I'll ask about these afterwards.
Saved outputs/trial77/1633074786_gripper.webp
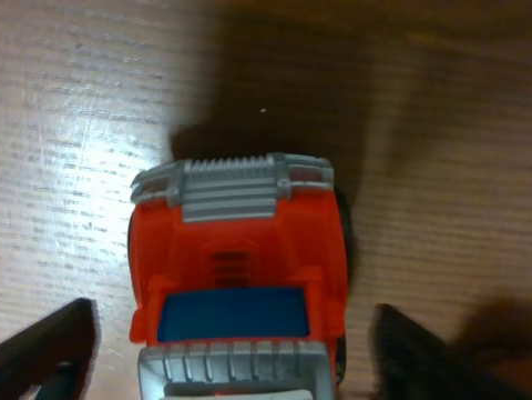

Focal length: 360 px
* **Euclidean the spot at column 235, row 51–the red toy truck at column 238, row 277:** 6cm
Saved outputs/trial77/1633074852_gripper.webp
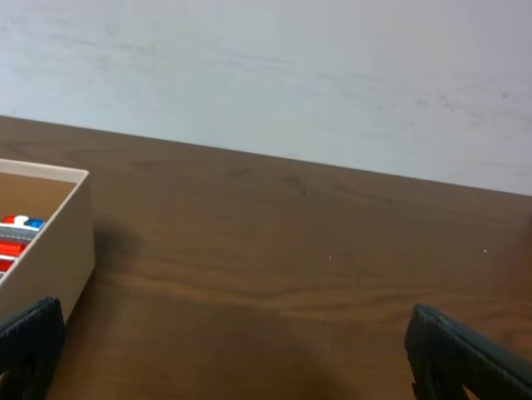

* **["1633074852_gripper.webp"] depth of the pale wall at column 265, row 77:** 55cm
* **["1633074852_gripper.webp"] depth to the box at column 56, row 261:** 23cm
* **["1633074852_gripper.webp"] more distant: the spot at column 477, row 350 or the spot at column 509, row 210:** the spot at column 509, row 210
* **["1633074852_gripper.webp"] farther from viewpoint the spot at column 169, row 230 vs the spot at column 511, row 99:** the spot at column 511, row 99
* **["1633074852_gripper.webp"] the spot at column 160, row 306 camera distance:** 30cm
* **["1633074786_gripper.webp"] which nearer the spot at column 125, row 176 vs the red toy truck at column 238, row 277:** the red toy truck at column 238, row 277
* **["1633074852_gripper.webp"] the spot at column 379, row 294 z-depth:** 37cm
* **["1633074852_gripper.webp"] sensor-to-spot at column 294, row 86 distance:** 56cm
